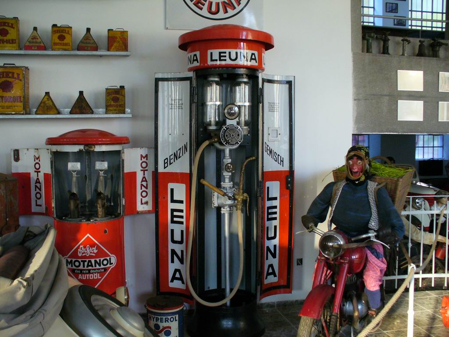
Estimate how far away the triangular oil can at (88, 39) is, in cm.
351.9
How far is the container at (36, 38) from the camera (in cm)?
343.8
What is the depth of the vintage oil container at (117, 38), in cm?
356.7
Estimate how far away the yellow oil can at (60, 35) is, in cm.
347.8
